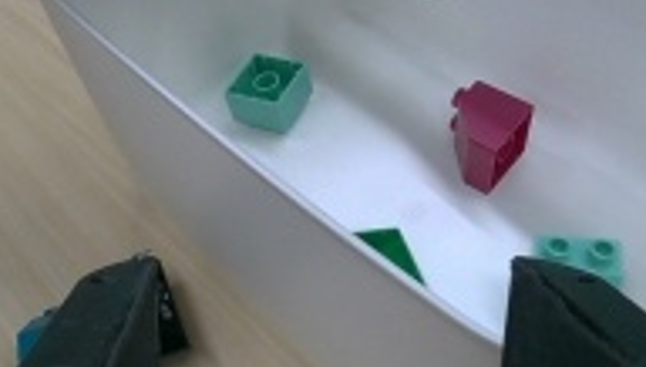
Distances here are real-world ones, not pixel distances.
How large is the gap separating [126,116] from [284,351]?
119 millimetres

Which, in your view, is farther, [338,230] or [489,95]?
[489,95]

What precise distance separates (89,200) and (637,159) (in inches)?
10.20

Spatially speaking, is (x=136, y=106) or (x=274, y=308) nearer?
(x=136, y=106)

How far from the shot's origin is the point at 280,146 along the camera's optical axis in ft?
1.21

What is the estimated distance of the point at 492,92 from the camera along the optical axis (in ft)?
1.11

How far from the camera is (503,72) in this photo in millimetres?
368

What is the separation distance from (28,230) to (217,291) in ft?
0.35

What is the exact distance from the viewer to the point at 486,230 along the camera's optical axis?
33.2 centimetres

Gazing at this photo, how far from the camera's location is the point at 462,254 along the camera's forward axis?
1.070ft

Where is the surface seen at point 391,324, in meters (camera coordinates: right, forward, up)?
(0.017, 0.178, -0.035)

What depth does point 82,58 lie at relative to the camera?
25.5cm

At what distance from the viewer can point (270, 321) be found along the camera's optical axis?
0.31m

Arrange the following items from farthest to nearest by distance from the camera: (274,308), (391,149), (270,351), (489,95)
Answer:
1. (391,149)
2. (489,95)
3. (270,351)
4. (274,308)

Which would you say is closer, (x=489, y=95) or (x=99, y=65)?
(x=99, y=65)

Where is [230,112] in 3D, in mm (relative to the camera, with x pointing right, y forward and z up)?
(-48, 375, 35)

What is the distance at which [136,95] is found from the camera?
8.79 inches

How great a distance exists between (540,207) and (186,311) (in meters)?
0.17

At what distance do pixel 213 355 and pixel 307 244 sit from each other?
141 millimetres

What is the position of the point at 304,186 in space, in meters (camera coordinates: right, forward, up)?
(-0.010, 0.354, -0.002)

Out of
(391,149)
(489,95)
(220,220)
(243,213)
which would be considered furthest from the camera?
(391,149)

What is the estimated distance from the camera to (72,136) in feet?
1.30
